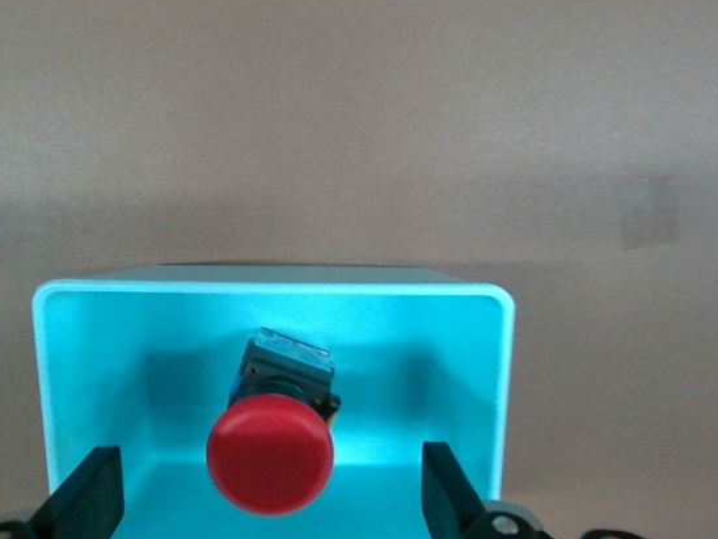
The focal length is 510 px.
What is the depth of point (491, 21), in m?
0.201
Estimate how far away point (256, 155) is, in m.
0.211
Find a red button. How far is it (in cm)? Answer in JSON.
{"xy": [269, 447], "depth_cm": 15.2}
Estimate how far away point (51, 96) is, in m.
0.208
